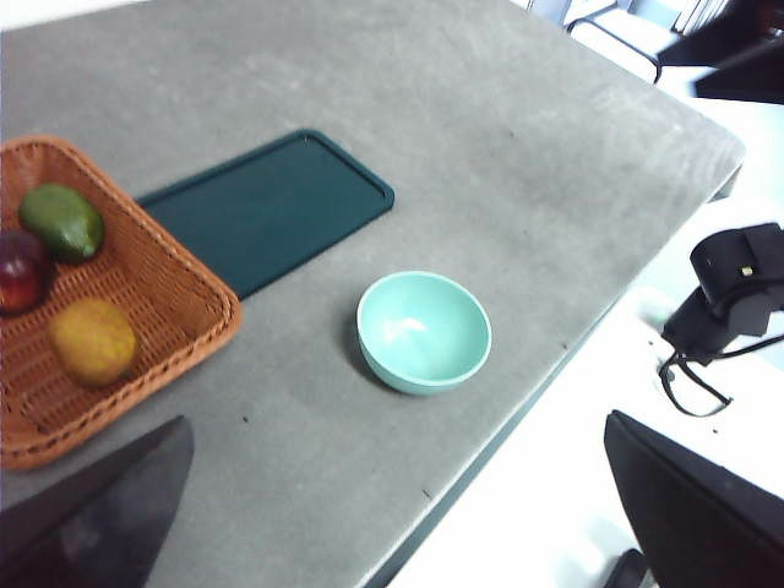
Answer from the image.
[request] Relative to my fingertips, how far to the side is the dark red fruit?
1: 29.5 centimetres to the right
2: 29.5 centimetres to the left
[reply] 2
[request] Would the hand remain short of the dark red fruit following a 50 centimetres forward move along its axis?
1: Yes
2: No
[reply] 2
